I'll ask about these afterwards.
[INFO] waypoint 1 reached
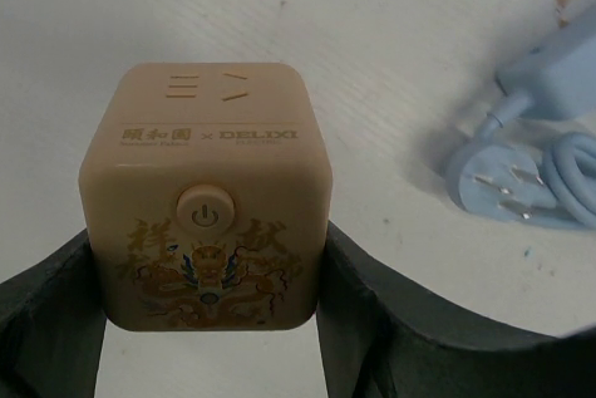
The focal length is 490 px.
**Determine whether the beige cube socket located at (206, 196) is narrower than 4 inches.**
Yes.

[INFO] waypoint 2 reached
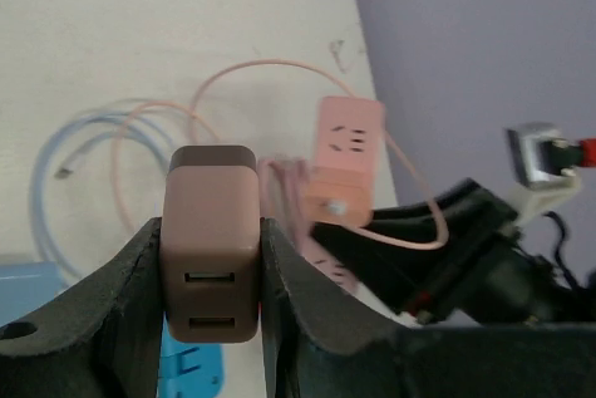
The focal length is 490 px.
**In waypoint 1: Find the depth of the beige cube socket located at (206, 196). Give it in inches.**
Approximately 4.0 inches.

